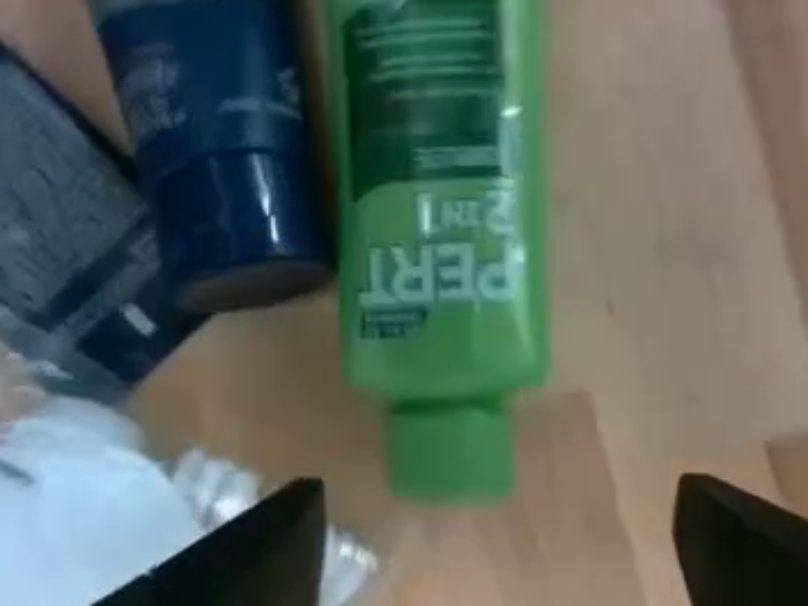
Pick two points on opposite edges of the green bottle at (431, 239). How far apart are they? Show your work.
Actual span ~ 3.3 cm
Edges: (341, 243), (543, 236)
Span in the image = sqrt((543 - 341)**2 + (243 - 236)**2) = 202 px
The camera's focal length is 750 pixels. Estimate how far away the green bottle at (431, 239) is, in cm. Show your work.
Depth = focal length * actual span / span in the image = 750 * 3.3 / 202 = 12.3 cm
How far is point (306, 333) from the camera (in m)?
0.144
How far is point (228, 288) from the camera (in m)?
0.132
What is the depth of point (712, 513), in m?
0.105
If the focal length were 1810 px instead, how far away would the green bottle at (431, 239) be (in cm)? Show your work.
Depth = focal length * actual span / span in the image = 1810 * 3.3 / 202 = 29.6 cm
